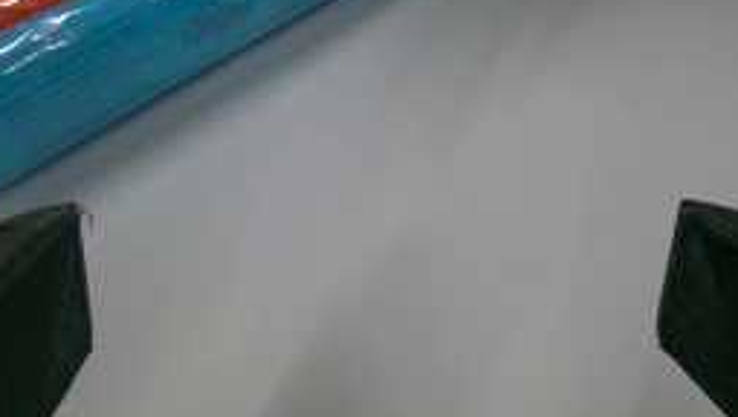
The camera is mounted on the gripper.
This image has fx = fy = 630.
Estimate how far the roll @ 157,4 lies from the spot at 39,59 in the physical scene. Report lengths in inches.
1.5
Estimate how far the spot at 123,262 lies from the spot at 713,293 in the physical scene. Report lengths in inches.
5.9
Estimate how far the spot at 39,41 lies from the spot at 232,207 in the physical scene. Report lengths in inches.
2.9
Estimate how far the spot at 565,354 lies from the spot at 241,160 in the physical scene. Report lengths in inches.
4.4
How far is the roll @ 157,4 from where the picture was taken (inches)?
7.3
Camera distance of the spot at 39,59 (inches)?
6.6
